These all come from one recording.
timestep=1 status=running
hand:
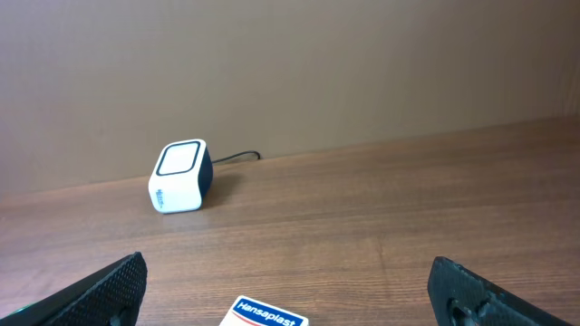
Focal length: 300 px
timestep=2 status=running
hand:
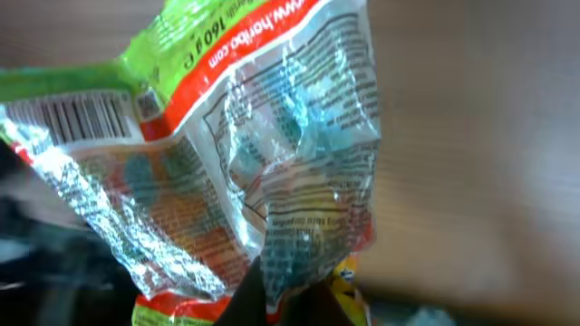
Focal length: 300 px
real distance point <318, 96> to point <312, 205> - 3.6 cm
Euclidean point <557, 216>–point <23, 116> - 31.3 cm
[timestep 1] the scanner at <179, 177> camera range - 48.9 cm
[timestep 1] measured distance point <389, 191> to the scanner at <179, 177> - 33.8 cm
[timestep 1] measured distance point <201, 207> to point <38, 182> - 50.9 cm
